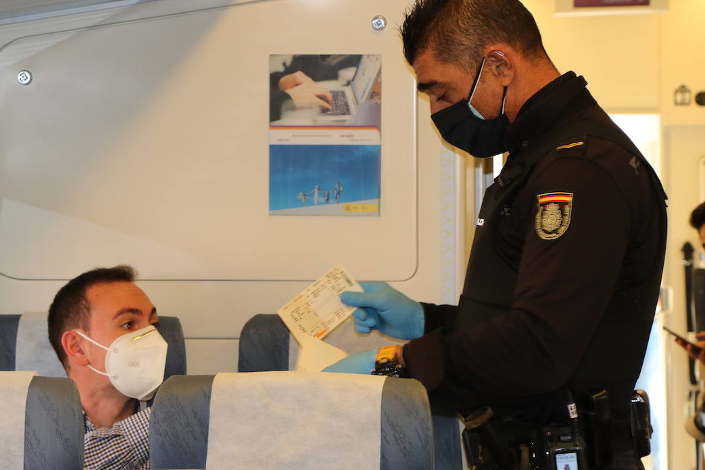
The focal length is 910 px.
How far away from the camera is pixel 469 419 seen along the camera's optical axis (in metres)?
2.21

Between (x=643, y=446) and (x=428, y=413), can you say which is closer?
(x=428, y=413)

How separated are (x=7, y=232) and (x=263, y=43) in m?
1.36

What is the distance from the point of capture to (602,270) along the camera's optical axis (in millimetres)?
2018

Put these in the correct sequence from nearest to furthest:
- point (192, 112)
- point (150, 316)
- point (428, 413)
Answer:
point (428, 413), point (150, 316), point (192, 112)

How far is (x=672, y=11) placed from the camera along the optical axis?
7.69 m

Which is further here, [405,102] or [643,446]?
[405,102]

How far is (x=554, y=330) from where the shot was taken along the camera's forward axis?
2.00 meters

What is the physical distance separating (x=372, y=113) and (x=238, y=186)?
0.61 meters

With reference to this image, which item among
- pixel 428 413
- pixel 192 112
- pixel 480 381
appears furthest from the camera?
pixel 192 112

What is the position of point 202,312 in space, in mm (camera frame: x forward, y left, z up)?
(3608, 601, -309)

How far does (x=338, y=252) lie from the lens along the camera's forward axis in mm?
3521

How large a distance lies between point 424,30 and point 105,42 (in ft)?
5.75

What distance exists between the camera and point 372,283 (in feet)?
9.73

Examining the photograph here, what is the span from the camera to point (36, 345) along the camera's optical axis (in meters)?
3.26

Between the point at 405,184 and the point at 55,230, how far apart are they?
1480 millimetres

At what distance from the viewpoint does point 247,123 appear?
357 cm

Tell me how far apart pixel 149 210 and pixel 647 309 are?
2.13m

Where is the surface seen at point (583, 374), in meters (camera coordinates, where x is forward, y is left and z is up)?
(2.19, -0.55, -0.33)

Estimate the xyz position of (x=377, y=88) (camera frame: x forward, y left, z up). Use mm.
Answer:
(3480, -96, 561)

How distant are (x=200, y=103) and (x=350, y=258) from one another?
870 mm

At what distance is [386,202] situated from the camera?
3.49 m
